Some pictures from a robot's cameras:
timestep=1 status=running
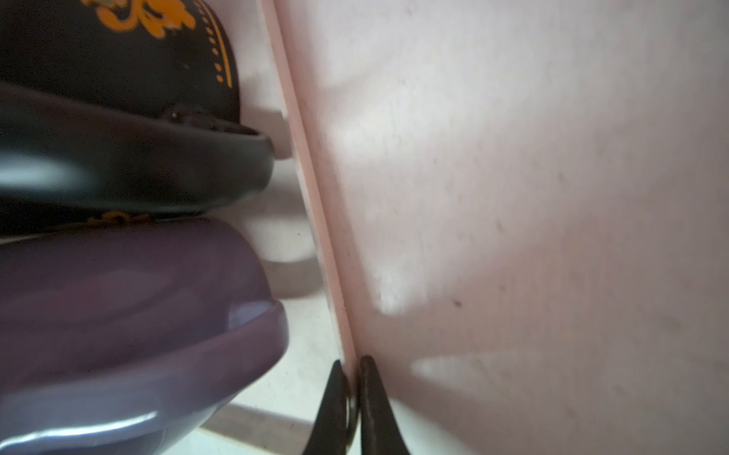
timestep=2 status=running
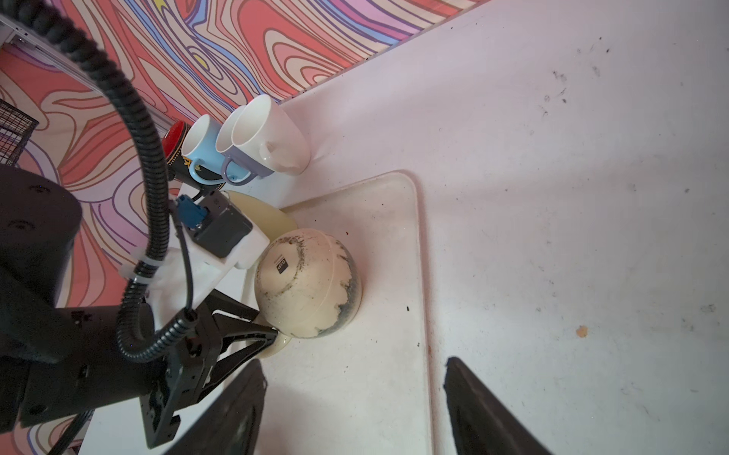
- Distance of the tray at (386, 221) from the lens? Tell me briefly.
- 29.8 cm or so.
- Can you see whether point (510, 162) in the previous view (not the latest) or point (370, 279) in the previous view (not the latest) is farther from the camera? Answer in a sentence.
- Point (370, 279) in the previous view (not the latest) is the farther one.
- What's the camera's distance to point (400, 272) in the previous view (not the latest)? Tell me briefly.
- Roughly 8.5 cm from the viewpoint.
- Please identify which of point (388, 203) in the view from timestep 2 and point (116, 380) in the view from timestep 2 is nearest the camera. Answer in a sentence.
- That would be point (116, 380) in the view from timestep 2.
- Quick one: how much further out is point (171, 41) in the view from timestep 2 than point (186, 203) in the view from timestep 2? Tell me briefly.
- 36.0 cm.
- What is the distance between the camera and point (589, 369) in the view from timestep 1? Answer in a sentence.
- I'd say 6.4 cm.
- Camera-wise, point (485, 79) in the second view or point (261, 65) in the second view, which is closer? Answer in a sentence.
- Point (485, 79) in the second view is nearer the lens.
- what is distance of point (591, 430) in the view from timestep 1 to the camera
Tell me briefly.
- 6.5 cm from the camera.
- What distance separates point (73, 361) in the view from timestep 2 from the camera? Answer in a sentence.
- Its depth is about 13.6 cm.
